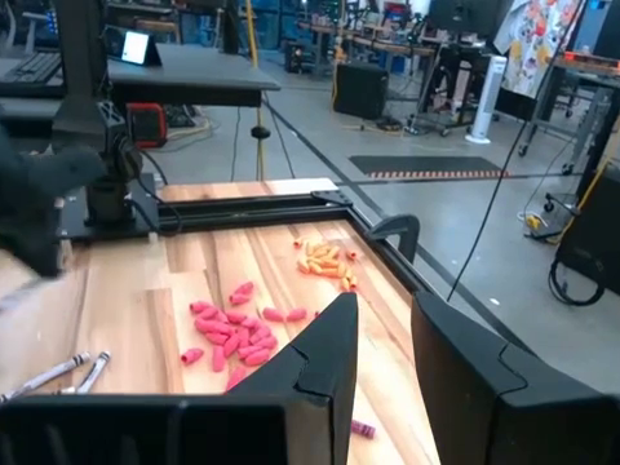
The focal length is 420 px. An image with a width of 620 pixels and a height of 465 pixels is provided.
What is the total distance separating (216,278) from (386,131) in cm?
414.4

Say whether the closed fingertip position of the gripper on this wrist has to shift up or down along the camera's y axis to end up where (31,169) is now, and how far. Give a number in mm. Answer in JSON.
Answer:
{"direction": "up", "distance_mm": 62}

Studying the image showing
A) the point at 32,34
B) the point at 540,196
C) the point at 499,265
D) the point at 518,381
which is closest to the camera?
the point at 518,381

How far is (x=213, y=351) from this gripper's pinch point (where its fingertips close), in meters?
0.364

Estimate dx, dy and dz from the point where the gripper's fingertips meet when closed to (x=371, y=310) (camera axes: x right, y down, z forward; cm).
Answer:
(5.7, 7.9, 41.1)

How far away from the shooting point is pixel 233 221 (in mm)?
670

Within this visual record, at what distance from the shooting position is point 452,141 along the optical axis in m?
4.325

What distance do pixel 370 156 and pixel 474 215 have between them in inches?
46.13

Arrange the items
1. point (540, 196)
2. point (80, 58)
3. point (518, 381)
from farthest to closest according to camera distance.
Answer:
point (540, 196)
point (80, 58)
point (518, 381)

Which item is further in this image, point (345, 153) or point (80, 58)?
point (345, 153)

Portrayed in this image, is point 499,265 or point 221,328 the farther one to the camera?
point 499,265

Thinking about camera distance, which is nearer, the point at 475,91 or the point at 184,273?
the point at 184,273

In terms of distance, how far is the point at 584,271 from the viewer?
82.41 inches

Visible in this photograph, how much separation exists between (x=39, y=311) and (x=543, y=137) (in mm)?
5152

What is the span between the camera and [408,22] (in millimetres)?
4648

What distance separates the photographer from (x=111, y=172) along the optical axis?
0.571m

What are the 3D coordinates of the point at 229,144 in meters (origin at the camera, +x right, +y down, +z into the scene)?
(-0.641, -0.713, 3.452)

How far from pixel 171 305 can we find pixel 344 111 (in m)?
4.542

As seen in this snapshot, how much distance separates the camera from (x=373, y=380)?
1.381 feet

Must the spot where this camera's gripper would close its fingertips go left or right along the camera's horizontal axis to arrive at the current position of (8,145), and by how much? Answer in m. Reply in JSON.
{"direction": "left", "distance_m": 0.253}

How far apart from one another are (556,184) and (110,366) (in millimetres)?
3896

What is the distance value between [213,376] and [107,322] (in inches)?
5.57

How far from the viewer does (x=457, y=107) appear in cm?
455.7

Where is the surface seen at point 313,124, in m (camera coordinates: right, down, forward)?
(0.044, -1.119, 4.367)

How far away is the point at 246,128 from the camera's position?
148.41 inches

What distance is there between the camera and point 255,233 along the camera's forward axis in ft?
2.180

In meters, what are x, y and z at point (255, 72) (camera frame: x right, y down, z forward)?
(-0.142, -0.421, 1.120)
